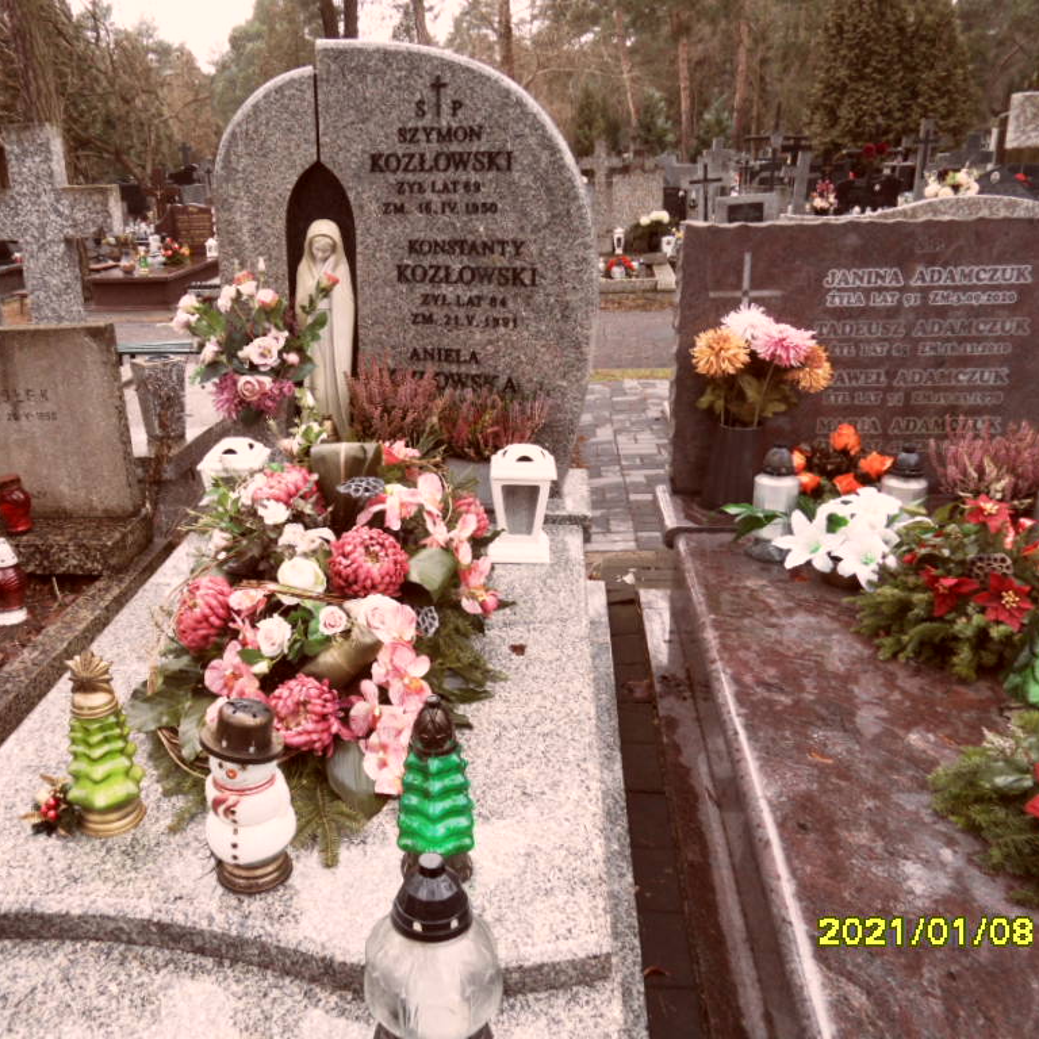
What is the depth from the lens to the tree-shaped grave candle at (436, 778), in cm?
134.0
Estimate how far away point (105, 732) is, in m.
1.247
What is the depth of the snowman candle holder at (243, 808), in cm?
118.9
